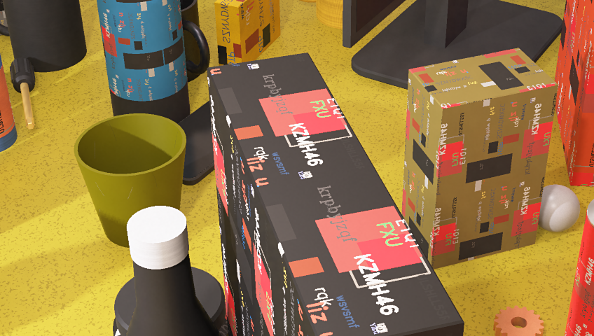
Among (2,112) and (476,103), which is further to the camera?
(2,112)

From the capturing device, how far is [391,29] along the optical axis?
115.7 cm

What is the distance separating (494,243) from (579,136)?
132 mm

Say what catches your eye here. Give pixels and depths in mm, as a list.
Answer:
- ball (558, 208): 853 mm
- box (476, 155): 788 mm

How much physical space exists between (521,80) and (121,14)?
367 mm

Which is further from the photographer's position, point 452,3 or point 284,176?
point 452,3

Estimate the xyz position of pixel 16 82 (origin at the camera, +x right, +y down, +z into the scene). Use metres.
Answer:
(-0.286, -0.088, 1.065)

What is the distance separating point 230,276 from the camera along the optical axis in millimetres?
573

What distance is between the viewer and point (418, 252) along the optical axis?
40.2 centimetres

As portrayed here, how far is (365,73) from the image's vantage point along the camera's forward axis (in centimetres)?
108.6

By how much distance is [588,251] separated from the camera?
69.2 centimetres

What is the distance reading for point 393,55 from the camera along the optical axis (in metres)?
1.11

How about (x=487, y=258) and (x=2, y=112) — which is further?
(x=2, y=112)

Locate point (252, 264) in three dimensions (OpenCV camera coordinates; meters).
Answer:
(-0.021, 0.045, 0.485)

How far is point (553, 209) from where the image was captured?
2.802 ft

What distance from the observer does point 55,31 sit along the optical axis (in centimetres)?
109.1

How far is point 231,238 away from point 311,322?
0.17 metres

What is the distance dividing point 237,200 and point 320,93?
6.5cm
